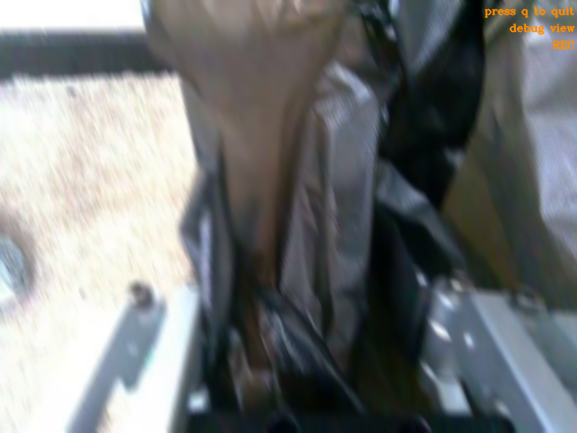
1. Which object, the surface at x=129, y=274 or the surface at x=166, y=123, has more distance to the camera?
The surface at x=166, y=123
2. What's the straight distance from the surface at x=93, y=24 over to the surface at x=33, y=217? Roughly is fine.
172 millimeters
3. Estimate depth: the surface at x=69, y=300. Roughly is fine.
290 millimeters
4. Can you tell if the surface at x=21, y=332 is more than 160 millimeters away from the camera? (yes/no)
Yes
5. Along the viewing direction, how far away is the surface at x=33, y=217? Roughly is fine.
308 millimeters
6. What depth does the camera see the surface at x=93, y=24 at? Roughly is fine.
323 millimeters
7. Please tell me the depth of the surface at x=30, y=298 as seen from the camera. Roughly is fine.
285 millimeters
